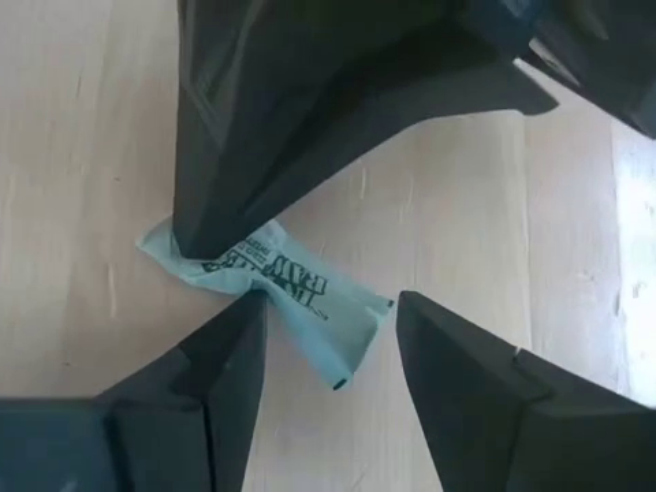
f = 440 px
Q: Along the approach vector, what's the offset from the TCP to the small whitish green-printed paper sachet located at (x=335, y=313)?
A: 10 millimeters
